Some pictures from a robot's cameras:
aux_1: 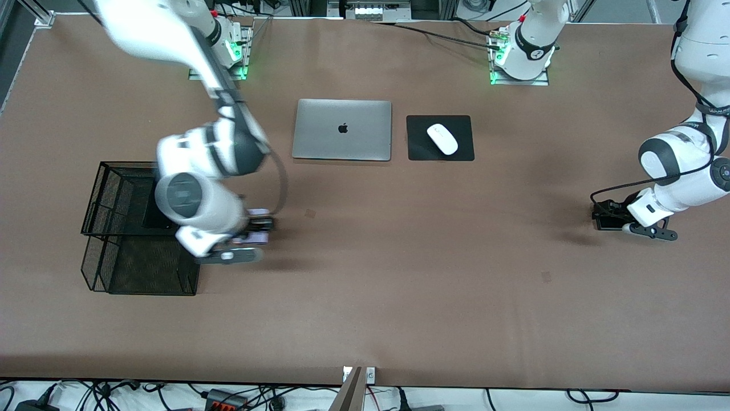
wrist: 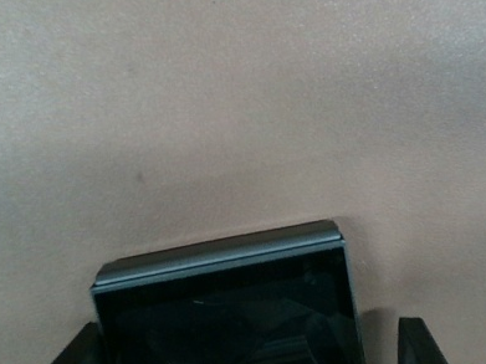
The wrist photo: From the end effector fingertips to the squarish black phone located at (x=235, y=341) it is 1 inch.
